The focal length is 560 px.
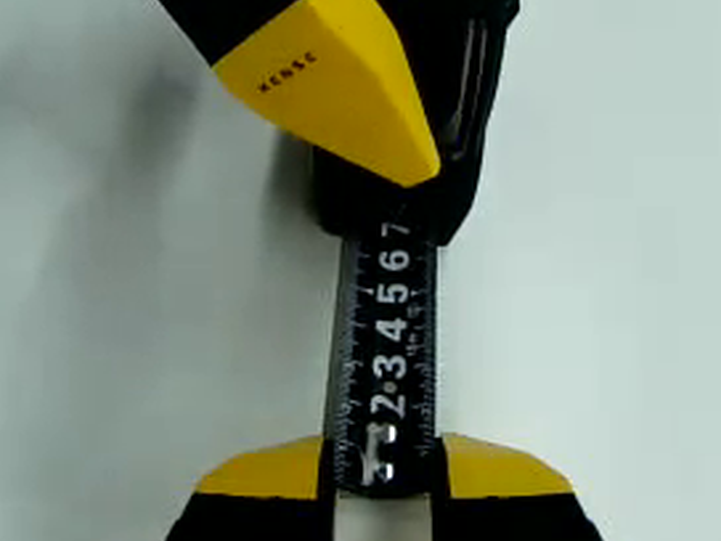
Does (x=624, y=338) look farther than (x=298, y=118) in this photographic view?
Yes

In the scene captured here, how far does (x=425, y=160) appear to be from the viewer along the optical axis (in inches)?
4.35

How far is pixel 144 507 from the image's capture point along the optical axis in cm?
12.7

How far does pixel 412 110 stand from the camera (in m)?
0.10

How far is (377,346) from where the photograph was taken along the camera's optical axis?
0.13m

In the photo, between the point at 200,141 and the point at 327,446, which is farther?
the point at 200,141

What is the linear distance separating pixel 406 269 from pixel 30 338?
11.2cm

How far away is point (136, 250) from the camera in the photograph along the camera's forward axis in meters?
0.16

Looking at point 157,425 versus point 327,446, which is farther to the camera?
point 157,425

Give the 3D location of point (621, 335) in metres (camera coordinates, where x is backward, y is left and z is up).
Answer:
(-0.146, -0.073, -0.021)

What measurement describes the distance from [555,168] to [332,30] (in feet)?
0.36

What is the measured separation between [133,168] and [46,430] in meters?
0.09

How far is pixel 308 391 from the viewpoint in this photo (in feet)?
0.47

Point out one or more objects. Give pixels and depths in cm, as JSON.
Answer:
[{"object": "blade", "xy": [393, 303], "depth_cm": 13.9}]

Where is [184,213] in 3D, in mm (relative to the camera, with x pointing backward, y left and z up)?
(-166, 54, 16)

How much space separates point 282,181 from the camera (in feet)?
0.56

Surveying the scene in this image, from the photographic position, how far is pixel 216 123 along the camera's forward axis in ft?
0.60

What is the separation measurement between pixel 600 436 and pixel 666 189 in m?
0.09
